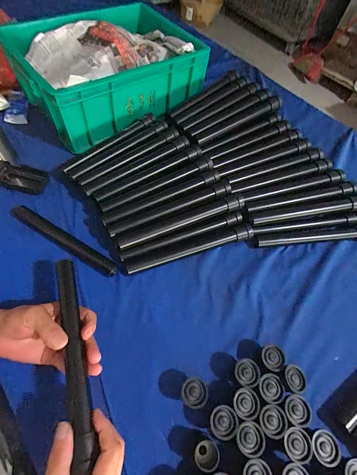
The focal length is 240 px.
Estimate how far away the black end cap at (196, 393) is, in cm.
33.3
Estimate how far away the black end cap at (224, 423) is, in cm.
32.2
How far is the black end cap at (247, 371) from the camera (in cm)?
35.4
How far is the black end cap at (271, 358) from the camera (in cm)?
36.9
